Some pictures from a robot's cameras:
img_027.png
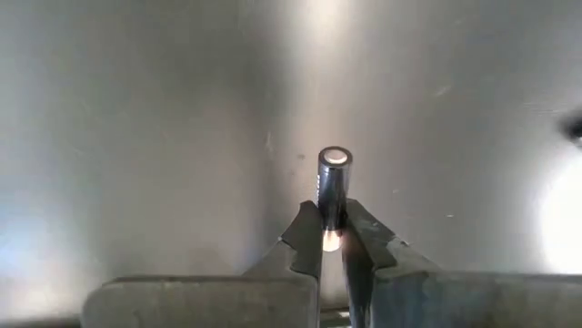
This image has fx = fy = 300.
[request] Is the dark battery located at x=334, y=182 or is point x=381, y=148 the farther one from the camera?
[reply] Point x=381, y=148
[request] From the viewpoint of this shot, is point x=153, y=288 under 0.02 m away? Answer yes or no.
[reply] No
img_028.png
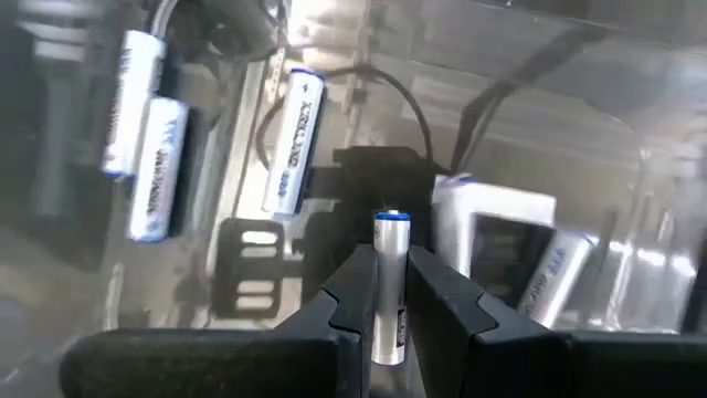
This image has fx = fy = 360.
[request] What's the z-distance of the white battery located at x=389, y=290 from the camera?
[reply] 0.091 m
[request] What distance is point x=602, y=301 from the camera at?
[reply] 0.111 m
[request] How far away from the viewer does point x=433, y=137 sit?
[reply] 0.108 m
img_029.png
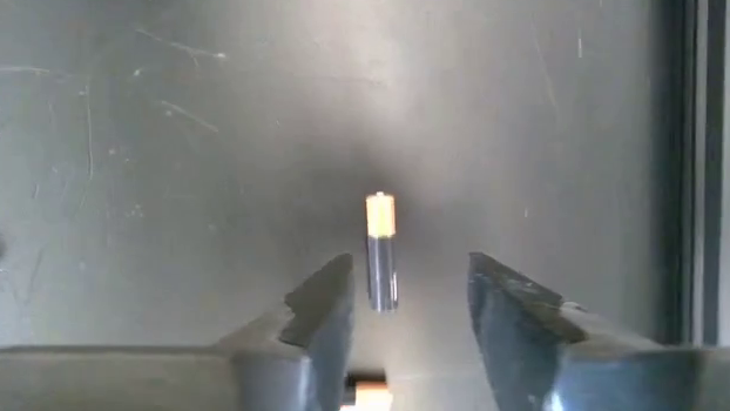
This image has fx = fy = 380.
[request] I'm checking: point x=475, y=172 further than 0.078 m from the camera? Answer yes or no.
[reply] Yes
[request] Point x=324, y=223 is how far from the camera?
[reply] 0.151 m
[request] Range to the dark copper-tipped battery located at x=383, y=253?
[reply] 0.149 m
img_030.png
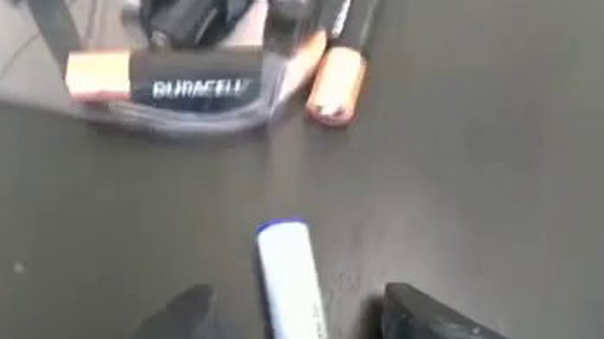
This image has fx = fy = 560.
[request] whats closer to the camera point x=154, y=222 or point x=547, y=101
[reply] Point x=154, y=222
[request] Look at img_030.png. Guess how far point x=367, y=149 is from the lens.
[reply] 0.143 m
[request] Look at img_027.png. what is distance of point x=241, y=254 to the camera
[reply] 0.214 m
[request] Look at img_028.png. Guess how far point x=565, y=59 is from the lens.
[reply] 0.106 m
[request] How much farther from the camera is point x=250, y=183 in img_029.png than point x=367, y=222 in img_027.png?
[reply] 0.061 m
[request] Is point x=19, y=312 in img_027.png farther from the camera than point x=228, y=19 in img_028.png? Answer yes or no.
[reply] Yes
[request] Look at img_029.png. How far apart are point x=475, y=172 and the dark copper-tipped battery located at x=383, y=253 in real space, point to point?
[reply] 0.050 m
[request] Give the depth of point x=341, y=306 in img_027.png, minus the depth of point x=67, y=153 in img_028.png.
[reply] 0.133 m
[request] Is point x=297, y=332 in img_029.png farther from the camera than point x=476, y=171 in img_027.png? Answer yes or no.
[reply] No
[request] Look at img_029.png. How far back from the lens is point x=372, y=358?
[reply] 0.157 m
